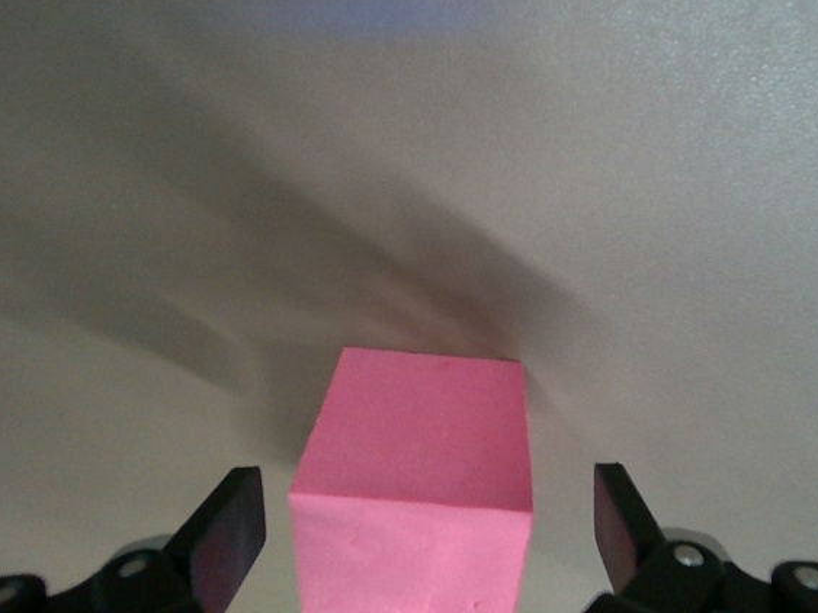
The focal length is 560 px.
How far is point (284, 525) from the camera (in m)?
0.223
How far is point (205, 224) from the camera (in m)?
0.162
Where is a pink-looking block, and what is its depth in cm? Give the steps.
Location: (410, 496)
Edge pixels: (295, 480), (529, 480)
Apparent span = 529 − 295 = 234 px
Actual span ≈ 5.7 cm
Depth = focal length × actual span / apparent span = 560 × 5.7 / 234 = 13.6 cm
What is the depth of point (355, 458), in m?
0.141
